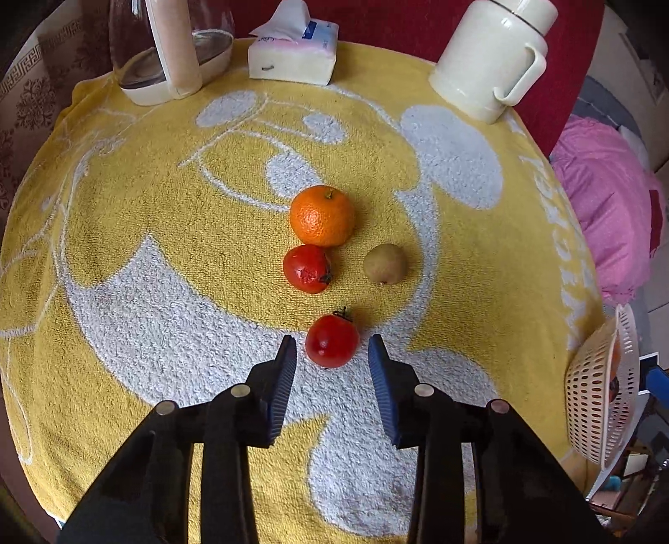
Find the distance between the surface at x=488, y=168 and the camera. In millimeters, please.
234 mm.

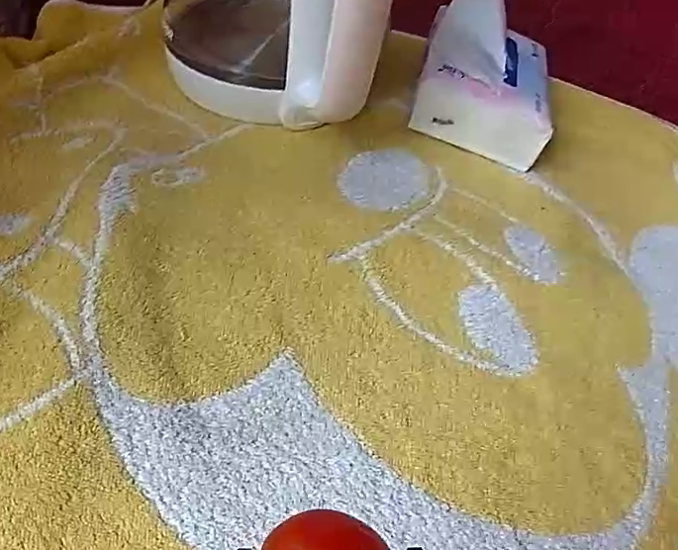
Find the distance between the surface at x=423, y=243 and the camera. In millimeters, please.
339 mm.

